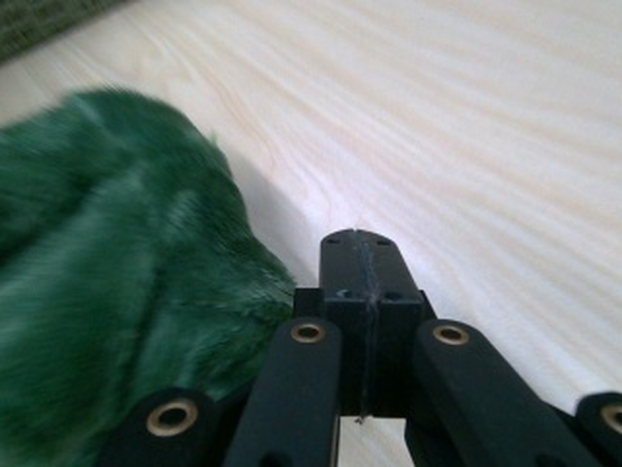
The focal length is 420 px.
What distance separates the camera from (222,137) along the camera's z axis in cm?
21.7

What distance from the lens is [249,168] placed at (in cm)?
20.3

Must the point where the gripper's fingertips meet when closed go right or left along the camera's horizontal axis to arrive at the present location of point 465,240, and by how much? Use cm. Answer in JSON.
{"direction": "right", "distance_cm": 5.2}

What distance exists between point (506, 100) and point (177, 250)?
16.9 cm

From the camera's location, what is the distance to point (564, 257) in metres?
0.156

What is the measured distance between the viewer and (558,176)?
6.90 inches

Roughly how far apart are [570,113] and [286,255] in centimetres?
14.6

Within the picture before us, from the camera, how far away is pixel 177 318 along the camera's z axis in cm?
11.0

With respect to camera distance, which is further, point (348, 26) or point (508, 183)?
point (348, 26)

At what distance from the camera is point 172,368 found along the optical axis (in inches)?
3.90

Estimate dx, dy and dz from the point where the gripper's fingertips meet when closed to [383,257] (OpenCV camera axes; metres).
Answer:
(0.007, -0.001, -0.019)

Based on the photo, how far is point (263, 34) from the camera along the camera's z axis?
26.5 cm

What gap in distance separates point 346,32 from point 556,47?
115 mm

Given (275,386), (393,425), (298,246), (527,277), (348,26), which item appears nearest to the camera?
(275,386)

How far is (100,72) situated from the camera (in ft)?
0.875

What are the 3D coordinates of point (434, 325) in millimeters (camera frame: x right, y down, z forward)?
(21, 16, 72)

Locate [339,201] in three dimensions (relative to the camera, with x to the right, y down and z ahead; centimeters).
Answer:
(1.2, -1.4, 18.5)

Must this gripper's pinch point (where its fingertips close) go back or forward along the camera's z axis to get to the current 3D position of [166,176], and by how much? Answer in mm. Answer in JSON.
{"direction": "forward", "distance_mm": 22}

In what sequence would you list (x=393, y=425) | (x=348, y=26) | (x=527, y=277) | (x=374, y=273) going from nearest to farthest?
(x=374, y=273), (x=393, y=425), (x=527, y=277), (x=348, y=26)

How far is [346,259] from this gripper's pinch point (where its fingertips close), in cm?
2.0

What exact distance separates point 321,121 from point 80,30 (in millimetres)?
212

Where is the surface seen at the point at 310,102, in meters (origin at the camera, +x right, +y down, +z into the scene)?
(-0.001, -0.069, 0.222)

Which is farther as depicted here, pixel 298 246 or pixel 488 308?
pixel 298 246

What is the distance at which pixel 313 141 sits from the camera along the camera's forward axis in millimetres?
207

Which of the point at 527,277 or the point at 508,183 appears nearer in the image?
the point at 527,277

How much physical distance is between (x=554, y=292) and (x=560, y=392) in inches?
1.36

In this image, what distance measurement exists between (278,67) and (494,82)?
0.117 m
